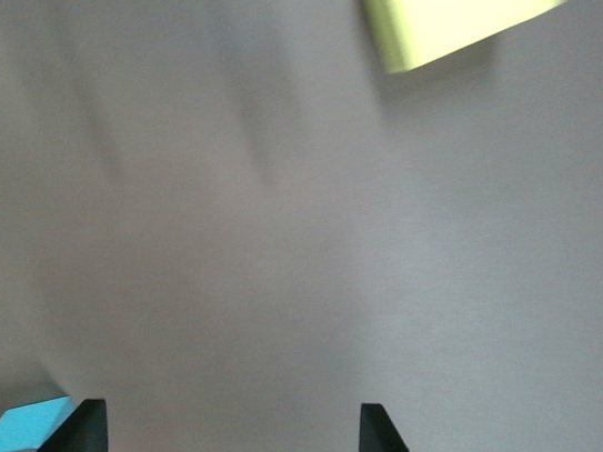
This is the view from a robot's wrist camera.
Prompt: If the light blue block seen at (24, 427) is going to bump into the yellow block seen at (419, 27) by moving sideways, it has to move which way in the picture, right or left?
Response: right

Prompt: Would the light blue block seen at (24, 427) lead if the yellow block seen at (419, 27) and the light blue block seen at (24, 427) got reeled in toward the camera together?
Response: no

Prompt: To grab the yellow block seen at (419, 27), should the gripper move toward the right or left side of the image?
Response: right

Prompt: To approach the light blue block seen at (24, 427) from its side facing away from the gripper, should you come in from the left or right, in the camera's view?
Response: left

